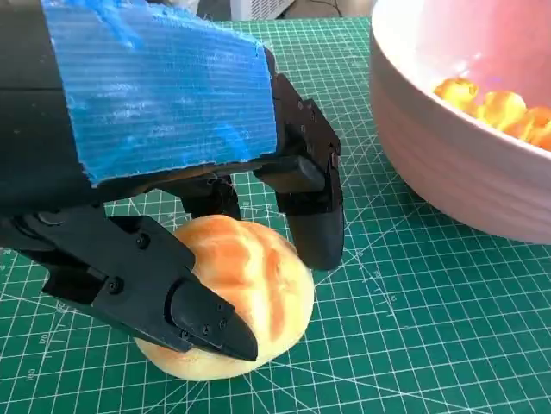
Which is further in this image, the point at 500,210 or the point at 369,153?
the point at 369,153

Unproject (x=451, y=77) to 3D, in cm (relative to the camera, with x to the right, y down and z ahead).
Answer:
(13.3, -9.8, 25.4)

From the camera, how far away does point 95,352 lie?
158mm

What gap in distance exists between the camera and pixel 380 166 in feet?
0.790

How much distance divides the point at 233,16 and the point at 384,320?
5.448 feet

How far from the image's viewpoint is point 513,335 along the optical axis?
16.9 centimetres

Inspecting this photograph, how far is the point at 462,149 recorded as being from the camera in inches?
5.23

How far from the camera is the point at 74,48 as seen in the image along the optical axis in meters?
0.051

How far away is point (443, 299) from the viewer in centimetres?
18.0

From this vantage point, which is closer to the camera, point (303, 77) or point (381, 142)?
point (381, 142)

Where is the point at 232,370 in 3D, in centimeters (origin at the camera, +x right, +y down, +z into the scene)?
(-1.6, 6.0, 12.3)

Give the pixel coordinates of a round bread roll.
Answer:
[231,294]

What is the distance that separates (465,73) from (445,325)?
19.1cm

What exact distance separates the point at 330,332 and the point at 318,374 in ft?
0.069

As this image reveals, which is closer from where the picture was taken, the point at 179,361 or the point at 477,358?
the point at 179,361

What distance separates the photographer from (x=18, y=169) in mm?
50

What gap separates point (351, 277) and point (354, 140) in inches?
4.56

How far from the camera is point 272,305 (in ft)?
0.427

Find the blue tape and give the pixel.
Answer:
(156, 86)
